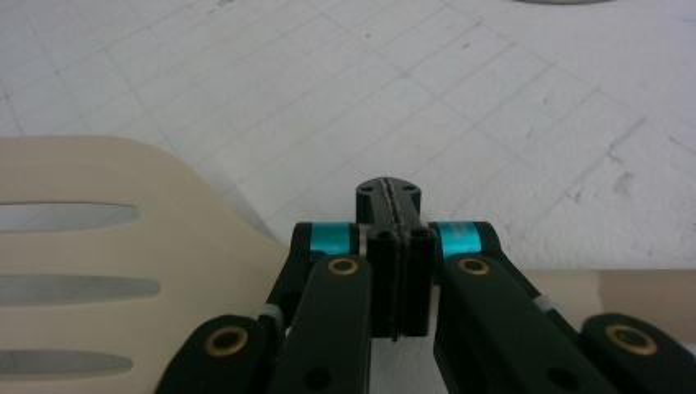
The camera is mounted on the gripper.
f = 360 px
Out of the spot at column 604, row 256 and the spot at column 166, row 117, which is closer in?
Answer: the spot at column 604, row 256
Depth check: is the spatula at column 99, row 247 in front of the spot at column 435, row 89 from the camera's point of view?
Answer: yep
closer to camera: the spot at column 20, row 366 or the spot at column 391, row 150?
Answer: the spot at column 20, row 366
